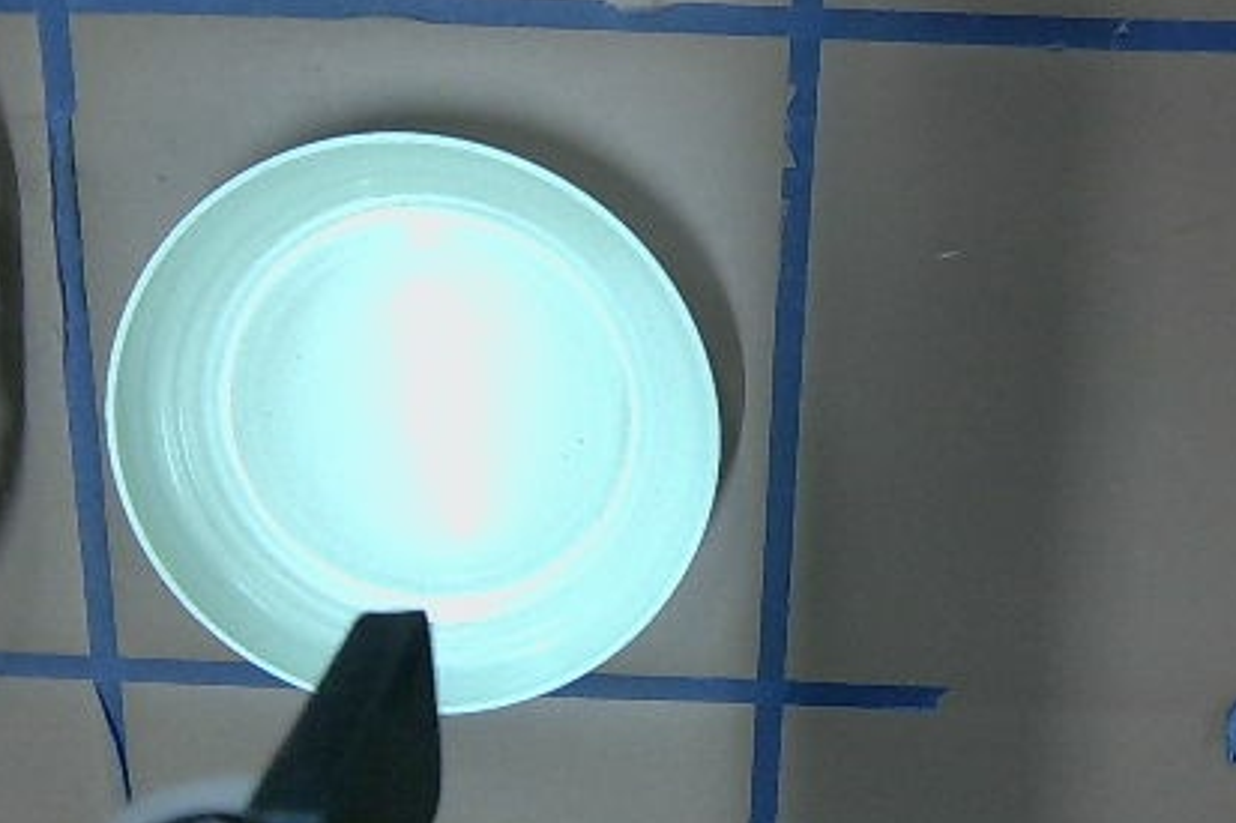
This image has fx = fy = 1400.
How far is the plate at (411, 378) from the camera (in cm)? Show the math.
Actual size ≈ 19.6 cm
Opposite edges: (113, 367), (715, 470)
Size in pixels = sqrt((715 - 113)^2 + (470 - 367)^2) = 611 px
Distance from the camera = focal length * actual size / size in pixels = 1400 * 19.6 / 611 = 44.9 cm
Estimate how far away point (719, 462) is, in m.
0.480
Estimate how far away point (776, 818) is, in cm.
51.8
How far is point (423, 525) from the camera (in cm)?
47.9
